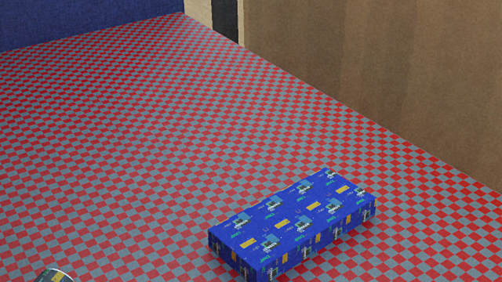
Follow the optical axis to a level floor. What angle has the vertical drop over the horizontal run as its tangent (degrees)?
approximately 32 deg
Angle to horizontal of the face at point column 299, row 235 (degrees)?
approximately 0 deg
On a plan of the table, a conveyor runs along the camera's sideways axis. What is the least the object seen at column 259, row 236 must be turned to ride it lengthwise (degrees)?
approximately 40 deg
